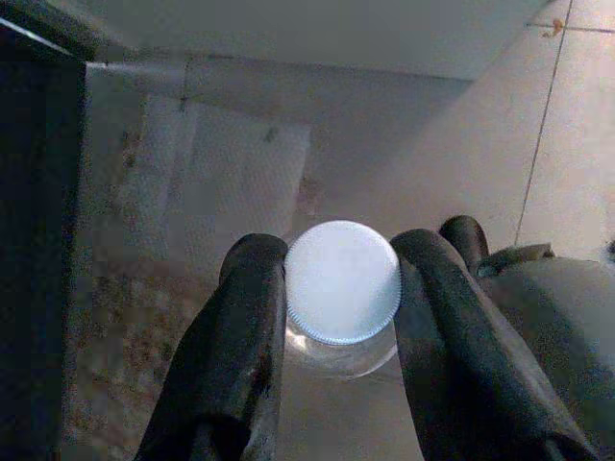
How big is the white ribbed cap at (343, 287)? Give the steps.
True size ~ 2.8 cm
Edges: (343, 221), (343, 344)
Size in pixels = 344 - 221 = 123 px
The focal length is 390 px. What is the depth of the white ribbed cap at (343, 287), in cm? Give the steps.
Depth = focal length * true size / size in pixels = 390 * 2.8 / 123 = 8.9 cm
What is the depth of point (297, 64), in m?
0.62
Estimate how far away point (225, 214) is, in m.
0.66
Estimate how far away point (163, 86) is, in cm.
66.5
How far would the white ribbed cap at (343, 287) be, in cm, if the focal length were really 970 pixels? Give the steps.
Depth = focal length * true size / size in pixels = 970 * 2.8 / 123 = 22.1 cm
